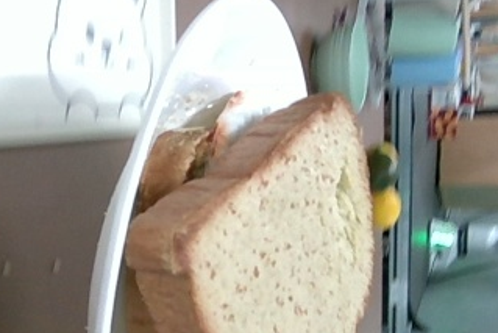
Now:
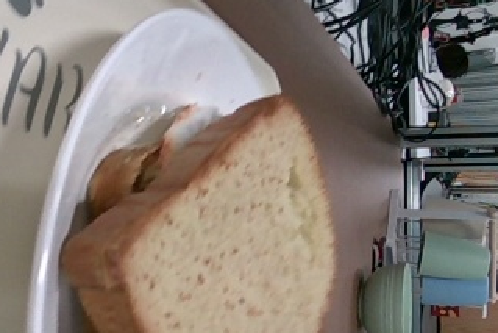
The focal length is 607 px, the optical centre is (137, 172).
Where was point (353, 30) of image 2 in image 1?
out of view
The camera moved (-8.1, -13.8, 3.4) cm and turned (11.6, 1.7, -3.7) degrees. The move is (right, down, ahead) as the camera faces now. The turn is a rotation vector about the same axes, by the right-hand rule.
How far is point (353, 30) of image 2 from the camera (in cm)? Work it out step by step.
Same point in image 1: out of view, so can't triangulate
Depth by eye ≈ 83.5 cm
